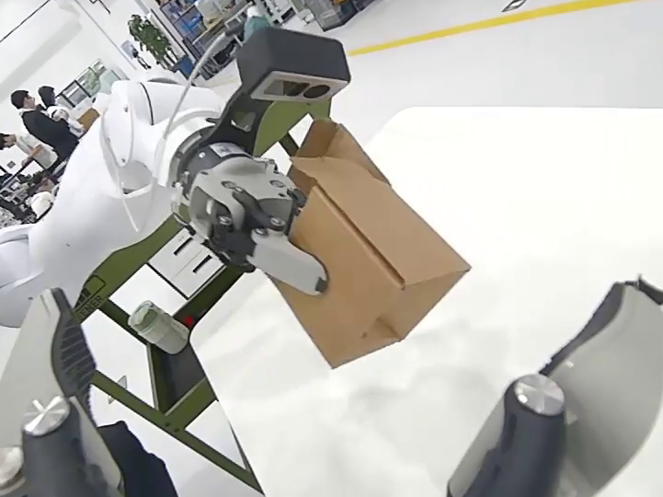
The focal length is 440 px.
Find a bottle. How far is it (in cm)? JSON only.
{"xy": [150, 321], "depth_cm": 101.7}
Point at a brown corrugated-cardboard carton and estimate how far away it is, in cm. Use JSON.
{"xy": [386, 264], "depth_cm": 23.9}
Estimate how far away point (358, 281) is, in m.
0.248
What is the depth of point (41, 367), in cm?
9.4
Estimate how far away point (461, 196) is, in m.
0.578
